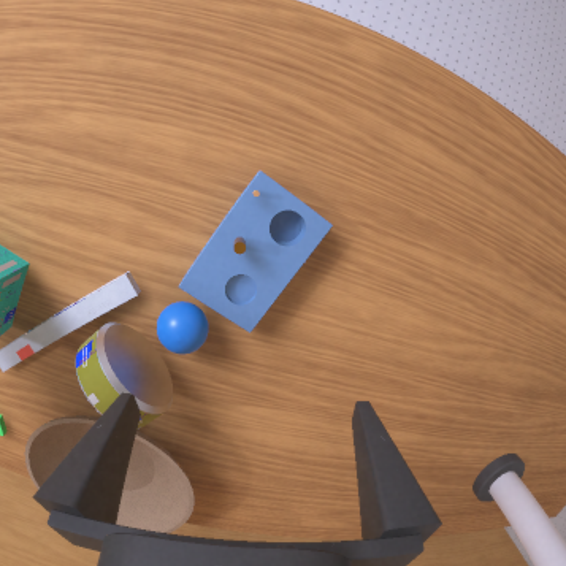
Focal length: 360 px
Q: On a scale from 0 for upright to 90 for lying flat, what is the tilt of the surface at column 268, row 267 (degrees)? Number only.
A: 90
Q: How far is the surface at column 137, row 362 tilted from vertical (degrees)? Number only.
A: 0
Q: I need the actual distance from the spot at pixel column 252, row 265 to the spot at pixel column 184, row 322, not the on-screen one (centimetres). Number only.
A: 6.7
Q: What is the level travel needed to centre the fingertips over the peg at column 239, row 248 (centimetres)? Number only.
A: 3.5
